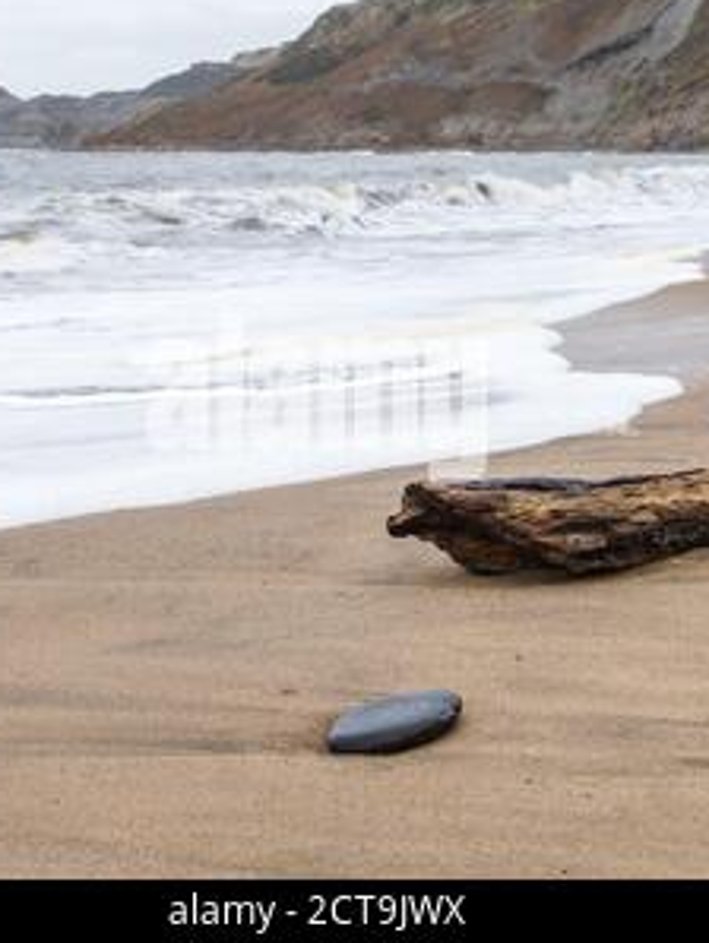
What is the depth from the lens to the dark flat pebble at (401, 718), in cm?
286.1
